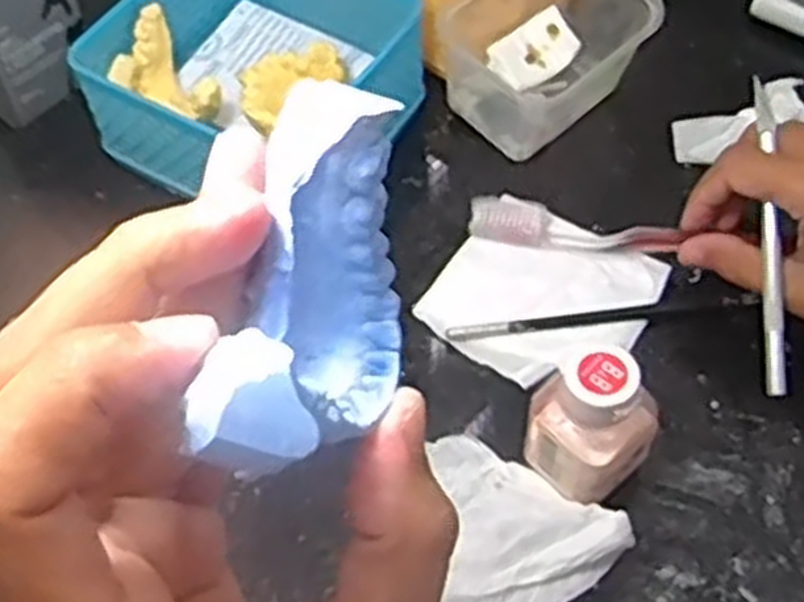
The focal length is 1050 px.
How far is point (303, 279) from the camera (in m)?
0.168
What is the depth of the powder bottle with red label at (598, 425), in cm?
42.4
